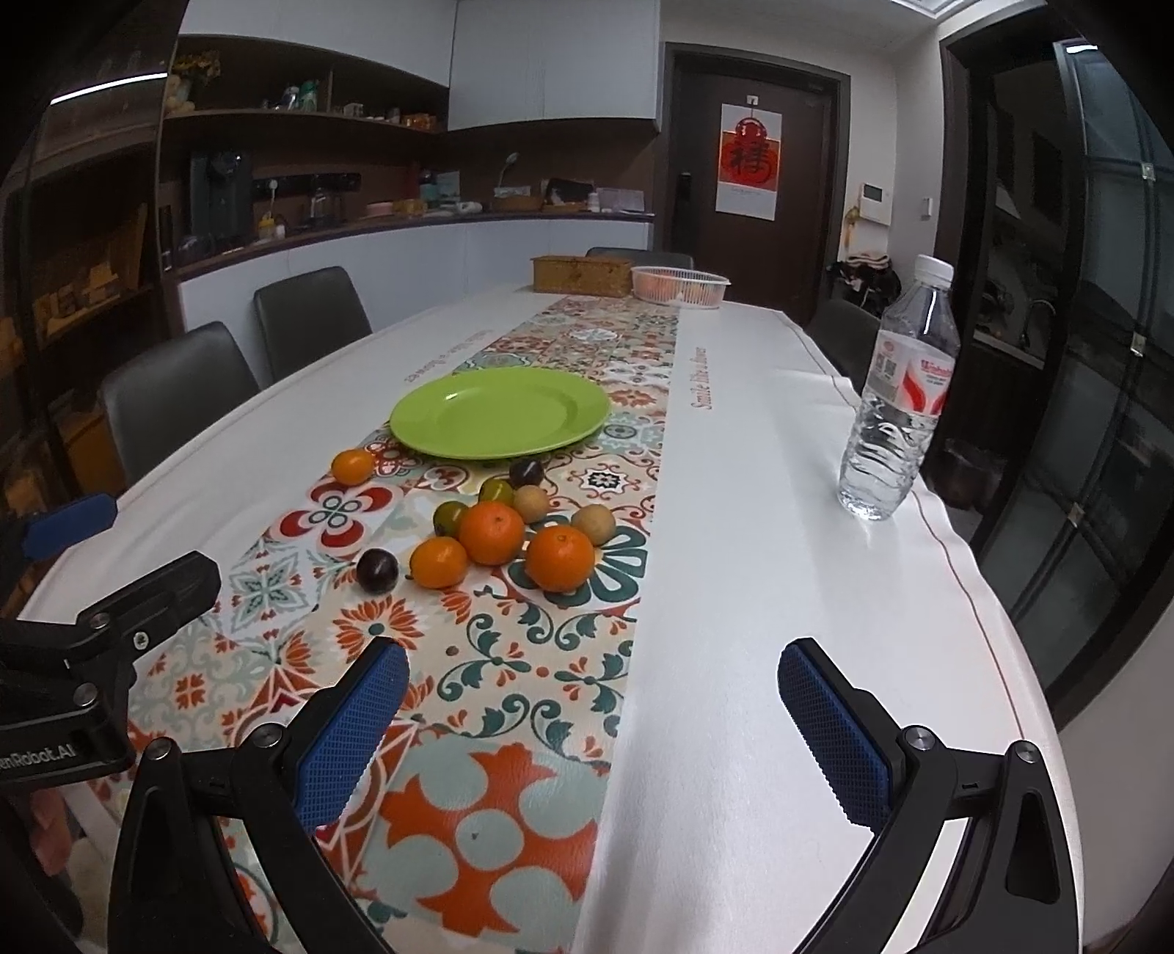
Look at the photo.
The green plate seen at (x=491, y=412) is where the dark fruit seen at (x=376, y=571) needs to go. Does it have to move closer to the camera or farther from the camera? Answer: farther
Taking the wicker box seen at (x=556, y=273) as the fixed target, in which direction, right or left, must the dark fruit seen at (x=376, y=571) travel within the frame? Answer: right
Is the orange seen at (x=491, y=531) narrow enough to fit between the fingers when they open to 24 millimetres? Answer: no
Thinking about the green plate seen at (x=491, y=412), would the orange seen at (x=491, y=531) need to go farther away from the camera or closer to the camera to end up in the same spot? Answer: farther
To be placed on the wicker box seen at (x=556, y=273), does the orange seen at (x=491, y=531) have to go down or up in the frame? Answer: up
Say whether the green plate seen at (x=491, y=412) appears up or down from the dark fruit seen at (x=376, y=571) in the image. Answer: up
